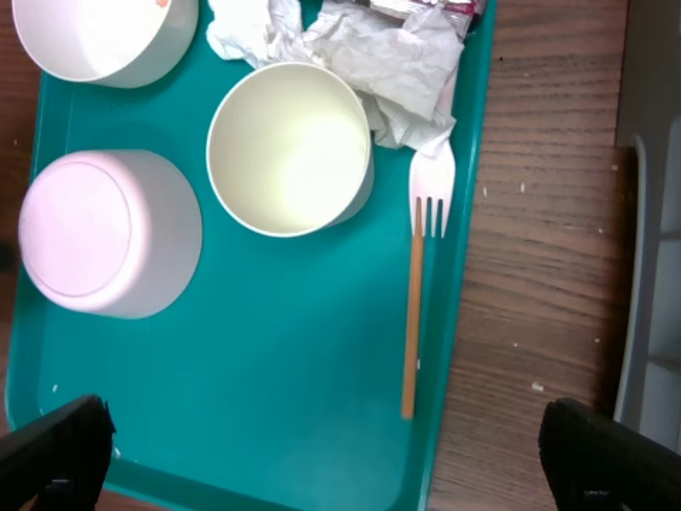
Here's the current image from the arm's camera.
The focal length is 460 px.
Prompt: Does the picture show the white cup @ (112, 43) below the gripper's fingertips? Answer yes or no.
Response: No

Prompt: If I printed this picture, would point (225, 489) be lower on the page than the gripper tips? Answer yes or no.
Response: Yes

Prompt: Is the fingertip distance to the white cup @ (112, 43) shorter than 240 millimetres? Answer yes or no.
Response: No

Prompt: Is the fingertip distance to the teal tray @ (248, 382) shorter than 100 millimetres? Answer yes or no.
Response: No

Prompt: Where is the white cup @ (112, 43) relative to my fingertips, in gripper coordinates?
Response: Left: 151 millimetres, up: 72 millimetres and forward: 280 millimetres

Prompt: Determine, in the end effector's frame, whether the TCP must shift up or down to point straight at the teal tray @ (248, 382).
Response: Down

